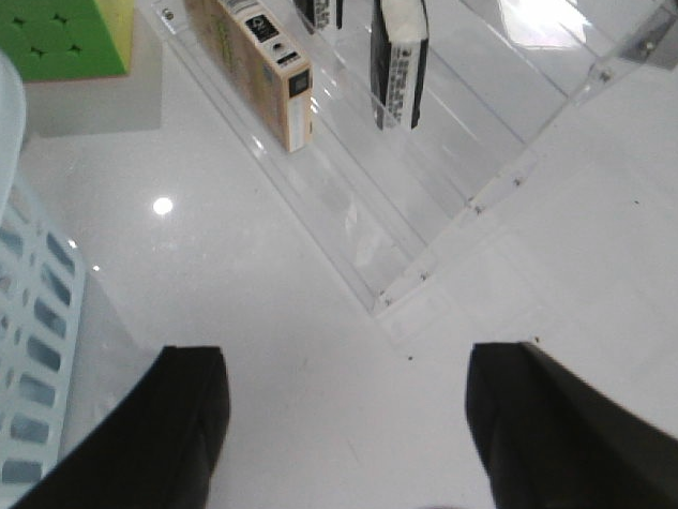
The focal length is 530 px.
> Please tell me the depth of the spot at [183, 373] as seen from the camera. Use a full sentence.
In this image, the depth of the spot at [183, 373] is roughly 0.101 meters.
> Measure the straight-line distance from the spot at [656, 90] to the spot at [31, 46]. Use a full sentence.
The vector from the spot at [656, 90] to the spot at [31, 46] has a length of 0.515 meters.
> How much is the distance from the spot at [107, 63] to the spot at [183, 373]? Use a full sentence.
The direct distance between the spot at [107, 63] and the spot at [183, 373] works out to 0.401 meters.
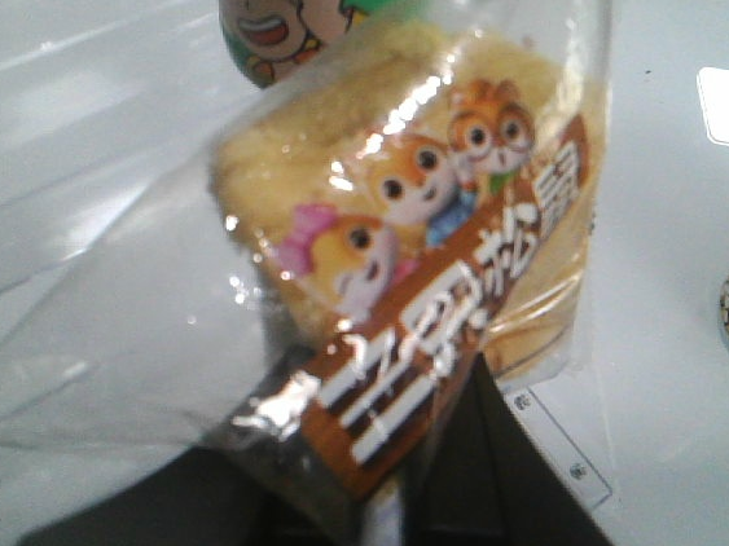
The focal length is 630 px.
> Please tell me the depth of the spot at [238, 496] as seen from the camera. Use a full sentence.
In this image, the depth of the spot at [238, 496] is roughly 0.075 meters.
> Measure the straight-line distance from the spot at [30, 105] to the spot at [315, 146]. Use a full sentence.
The vector from the spot at [30, 105] to the spot at [315, 146] has a length of 0.395 meters.
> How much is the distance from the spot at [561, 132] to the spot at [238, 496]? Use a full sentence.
The direct distance between the spot at [561, 132] and the spot at [238, 496] works out to 0.090 meters.
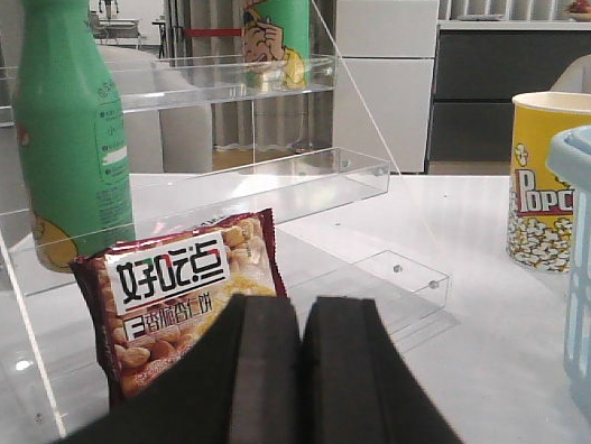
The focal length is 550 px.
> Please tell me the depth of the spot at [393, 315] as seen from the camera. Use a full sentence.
In this image, the depth of the spot at [393, 315] is roughly 0.513 meters.
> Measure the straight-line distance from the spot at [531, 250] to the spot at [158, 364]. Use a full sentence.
The vector from the spot at [531, 250] to the spot at [158, 364] has a length of 0.423 meters.
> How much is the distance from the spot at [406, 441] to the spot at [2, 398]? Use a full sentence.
The direct distance between the spot at [406, 441] and the spot at [2, 398] works out to 0.420 meters.
